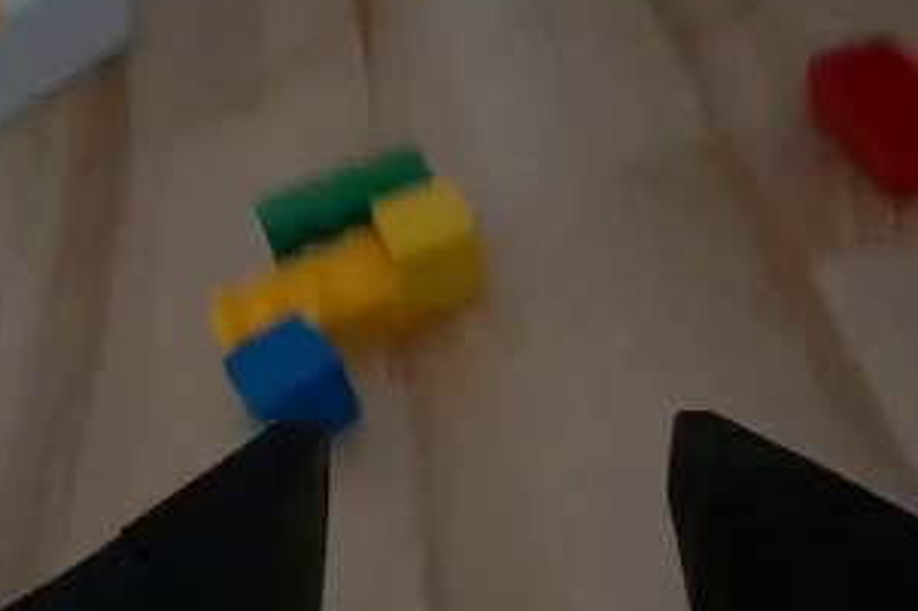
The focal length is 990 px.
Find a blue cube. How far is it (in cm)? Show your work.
Position in the image: (284, 366)
Opposite edges: (248, 406), (338, 361)
Size in pixels = √((338 − 248)² + (406 − 361)²) = 101 px
Physical size ≈ 3.0 cm
Depth = focal length × physical size ÷ size in pixels = 990 × 3.0 ÷ 101 = 29.4 cm
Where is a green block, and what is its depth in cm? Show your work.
Position in the image: (311, 211)
Opposite edges: (267, 230), (426, 164)
Size in pixels = √((426 − 267)² + (230 − 164)²) = 172 px
Physical size ≈ 6.1 cm
Depth = focal length × physical size ÷ size in pixels = 990 × 6.1 ÷ 172 = 35.1 cm
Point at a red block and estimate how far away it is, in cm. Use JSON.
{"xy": [886, 107], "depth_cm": 33.8}
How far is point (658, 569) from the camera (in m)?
0.264
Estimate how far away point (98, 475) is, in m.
0.325
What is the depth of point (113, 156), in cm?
45.4
